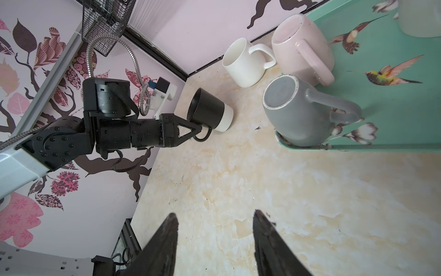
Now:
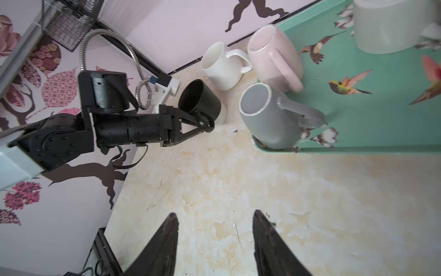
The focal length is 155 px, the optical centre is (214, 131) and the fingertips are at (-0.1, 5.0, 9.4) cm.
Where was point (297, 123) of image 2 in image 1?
[327, 118]
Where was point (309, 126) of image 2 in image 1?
[342, 122]
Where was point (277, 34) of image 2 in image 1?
[305, 23]
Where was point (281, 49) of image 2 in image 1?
[310, 39]
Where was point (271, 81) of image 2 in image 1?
[298, 74]
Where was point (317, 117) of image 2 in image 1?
[352, 110]
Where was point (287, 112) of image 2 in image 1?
[317, 105]
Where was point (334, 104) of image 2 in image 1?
[373, 97]
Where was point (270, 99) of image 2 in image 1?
[297, 91]
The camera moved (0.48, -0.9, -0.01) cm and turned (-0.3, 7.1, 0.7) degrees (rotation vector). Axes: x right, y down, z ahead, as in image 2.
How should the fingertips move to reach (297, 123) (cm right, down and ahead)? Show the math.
Same point in image 1: (327, 118)
Lens distortion: small
With the camera's turn undone = (327, 118) rotated by (0.3, -7.1, -0.7) degrees = (300, 117)
Parallax in y = 117 - 123 = -6 px, too small to triangulate
Estimated depth: about 23.8 cm
Right of the camera = (x - centre x) * depth / focal length = (297 - 214) * 23.8 / 155 = 12.7 cm
Down from the camera = (y - centre y) * depth / focal length = (123 - 131) * 23.8 / 155 = -1.2 cm
From the fingertips = (right, down, depth) - fingertips = (12.7, -1.2, 23.8) - (-0.1, 5.0, 9.4) = (12.8, -6.2, 14.4) cm
Between the fingers? no
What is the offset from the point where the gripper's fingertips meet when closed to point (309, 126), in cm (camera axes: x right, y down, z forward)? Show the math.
Same point in image 1: (342, 122)
Lens distortion: small
With the camera's turn undone = (342, 122) rotated by (0.3, -7.1, -0.7) degrees = (312, 121)
Parallax in y = 121 - 126 = -5 px, too small to triangulate
Estimated depth: about 24.7 cm
Right of the camera: about 15.3 cm
Down from the camera: about -0.7 cm
From the fingertips = (right, down, depth) - fingertips = (15.3, -0.7, 24.7) - (-0.1, 5.0, 9.4) = (15.4, -5.7, 15.3) cm
Between the fingers? no
